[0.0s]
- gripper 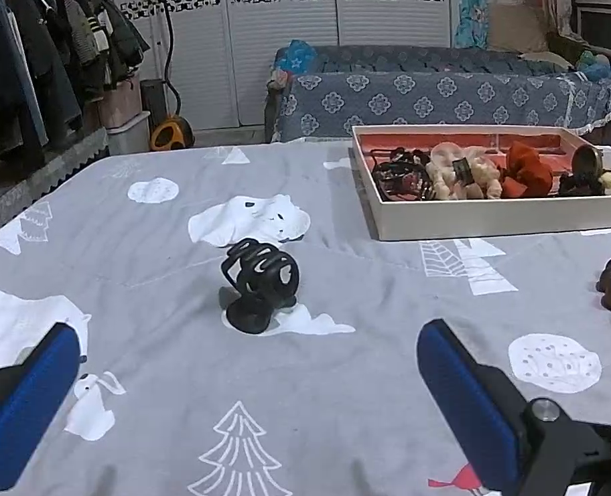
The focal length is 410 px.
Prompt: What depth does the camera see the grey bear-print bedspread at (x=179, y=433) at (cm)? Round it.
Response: ~18 cm

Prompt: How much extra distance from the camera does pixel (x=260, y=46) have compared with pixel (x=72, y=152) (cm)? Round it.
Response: ~123 cm

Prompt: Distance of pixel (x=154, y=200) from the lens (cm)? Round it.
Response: ~41 cm

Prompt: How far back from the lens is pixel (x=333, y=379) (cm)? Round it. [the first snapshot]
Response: ~21 cm

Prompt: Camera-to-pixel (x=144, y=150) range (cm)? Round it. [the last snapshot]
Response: ~291 cm

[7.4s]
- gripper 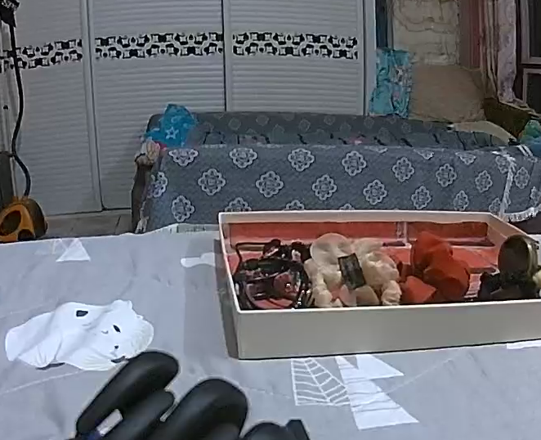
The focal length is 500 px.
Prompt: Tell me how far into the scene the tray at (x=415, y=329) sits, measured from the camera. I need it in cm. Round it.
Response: ~33 cm

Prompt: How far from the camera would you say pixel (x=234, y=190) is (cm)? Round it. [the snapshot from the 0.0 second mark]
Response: ~43 cm

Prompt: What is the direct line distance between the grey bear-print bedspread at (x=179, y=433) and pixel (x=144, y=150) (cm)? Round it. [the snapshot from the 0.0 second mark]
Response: ~308 cm

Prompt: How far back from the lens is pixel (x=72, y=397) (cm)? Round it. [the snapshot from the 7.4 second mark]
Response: ~26 cm

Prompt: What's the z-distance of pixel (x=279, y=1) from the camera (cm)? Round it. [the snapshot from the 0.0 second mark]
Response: ~296 cm

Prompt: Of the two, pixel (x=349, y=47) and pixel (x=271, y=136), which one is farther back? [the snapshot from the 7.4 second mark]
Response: Pixel (x=349, y=47)

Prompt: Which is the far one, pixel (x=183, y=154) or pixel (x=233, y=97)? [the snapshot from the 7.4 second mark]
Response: Pixel (x=233, y=97)

